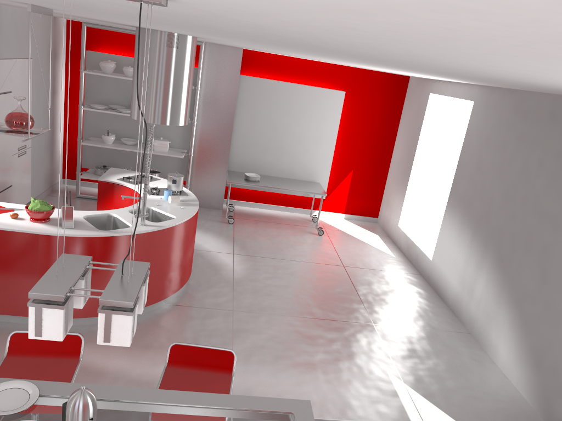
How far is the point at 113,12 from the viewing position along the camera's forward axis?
2750 millimetres

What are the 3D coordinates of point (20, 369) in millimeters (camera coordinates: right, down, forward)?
(-1371, 836, 2561)

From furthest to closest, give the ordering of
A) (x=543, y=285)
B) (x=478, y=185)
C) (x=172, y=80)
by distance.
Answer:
(x=478, y=185) > (x=172, y=80) > (x=543, y=285)

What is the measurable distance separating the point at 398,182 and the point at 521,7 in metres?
7.57

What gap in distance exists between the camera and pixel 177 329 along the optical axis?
177 inches

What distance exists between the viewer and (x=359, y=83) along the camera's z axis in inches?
317

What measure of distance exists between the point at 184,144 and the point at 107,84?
146 cm

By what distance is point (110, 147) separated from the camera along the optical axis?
7153 millimetres

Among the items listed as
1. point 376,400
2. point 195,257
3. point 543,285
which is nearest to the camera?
point 376,400

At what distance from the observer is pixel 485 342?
16.4ft

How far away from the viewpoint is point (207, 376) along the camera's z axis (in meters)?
2.74

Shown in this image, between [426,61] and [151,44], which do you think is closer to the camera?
[426,61]

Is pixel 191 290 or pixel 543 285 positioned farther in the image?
pixel 191 290

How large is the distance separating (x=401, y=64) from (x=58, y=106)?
591cm

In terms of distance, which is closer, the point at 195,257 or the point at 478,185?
the point at 478,185

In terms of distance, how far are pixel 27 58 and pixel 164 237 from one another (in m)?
3.47

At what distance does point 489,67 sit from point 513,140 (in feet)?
10.6

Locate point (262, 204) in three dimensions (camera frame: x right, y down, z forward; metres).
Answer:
(-0.33, -0.11, 8.52)

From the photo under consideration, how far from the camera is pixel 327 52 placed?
3.40m

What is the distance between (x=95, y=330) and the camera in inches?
168

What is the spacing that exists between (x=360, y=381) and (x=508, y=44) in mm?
3581

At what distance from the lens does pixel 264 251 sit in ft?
21.8

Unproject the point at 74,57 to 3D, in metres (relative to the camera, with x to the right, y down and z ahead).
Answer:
(-3.20, -2.38, 7.55)
